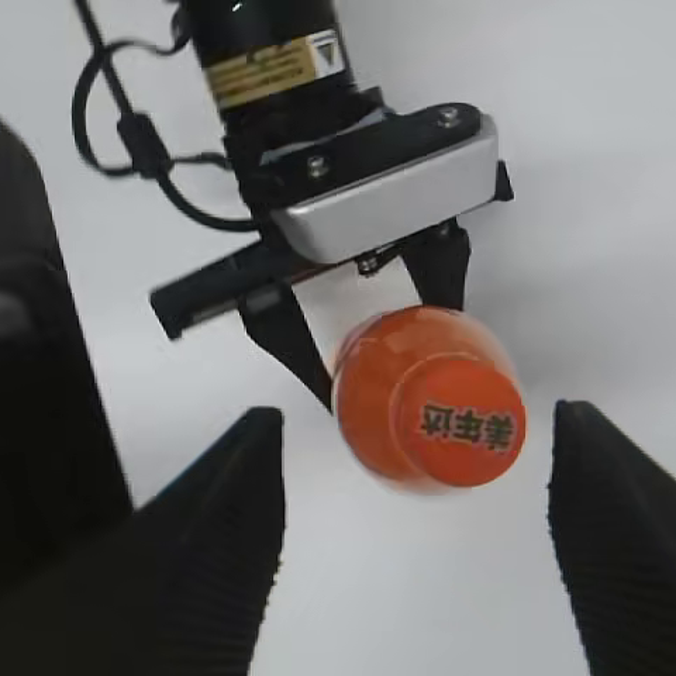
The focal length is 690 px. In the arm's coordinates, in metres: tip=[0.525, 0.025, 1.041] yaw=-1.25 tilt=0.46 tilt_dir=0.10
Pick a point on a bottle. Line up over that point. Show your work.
Bottle: pixel (428, 407)
Going straight down, the gripper lands at: (403, 426)
Offset right in the image ≈ 0.006 m
Offset up in the image ≈ 0.004 m
Image right, in the arm's axes = (cos(yaw), sin(yaw)) = (cos(-1.25), sin(-1.25)) = (0.315, -0.949)
Image up, in the arm's axes = (-sin(yaw), cos(yaw)) = (0.949, 0.315)
Move = offset right · image right + offset up · image up = 0.006 · (0.315, -0.949) + 0.004 · (0.949, 0.315) = (0.006, -0.004) m
Target = tip + move = (0.525, 0.025) + (0.006, -0.004) = (0.531, 0.021) m
Length of the move = √(0.006² + (-0.004)²) = 0.007 m
Lined up to begin with (within 0.02 m)? 0.007 < 0.02, so yes
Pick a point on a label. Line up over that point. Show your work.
Label: pixel (268, 71)
Going straight down, the gripper lands at: (403, 426)
Offset right in the image ≈ -0.038 m
Offset up in the image ≈ 0.116 m
Image right, in the arm's axes = (cos(yaw), sin(yaw)) = (cos(-1.25), sin(-1.25)) = (0.315, -0.949)
Image up, in the arm's axes = (-sin(yaw), cos(yaw)) = (0.949, 0.315)
Move = offset right · image right + offset up · image up = -0.038 · (0.315, -0.949) + 0.116 · (0.949, 0.315) = (0.098, 0.073) m
Target = tip + move = (0.525, 0.025) + (0.098, 0.073) = (0.623, 0.098) m
Length of the move = √(0.098² + 0.073²) = 0.122 m
Lined up to begin with (within 0.02 m)? 0.122 ≥ 0.02, so no
